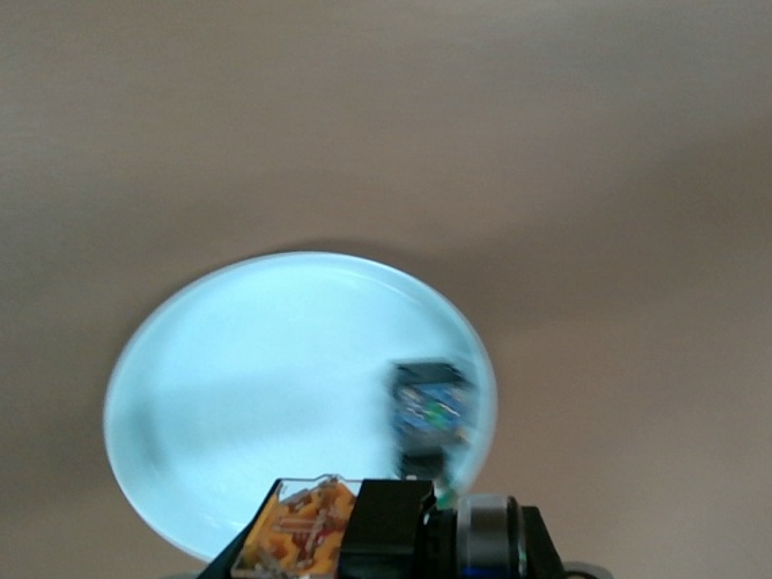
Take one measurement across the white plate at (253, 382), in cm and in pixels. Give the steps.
Actual span ≈ 17.9 cm
Opposite edges: (106, 442), (479, 342)
Span in the image = √((479 - 106)² + (442 - 342)²) = 386 px
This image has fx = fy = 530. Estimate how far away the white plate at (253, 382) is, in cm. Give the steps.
Depth = focal length × actual span / span in the image = 530 × 17.9 / 386 = 24.6 cm
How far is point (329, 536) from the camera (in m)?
0.124
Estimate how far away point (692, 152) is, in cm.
27.3
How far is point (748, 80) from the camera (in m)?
0.265
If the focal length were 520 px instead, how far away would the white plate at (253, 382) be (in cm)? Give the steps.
Depth = focal length × actual span / span in the image = 520 × 17.9 / 386 = 24.1 cm
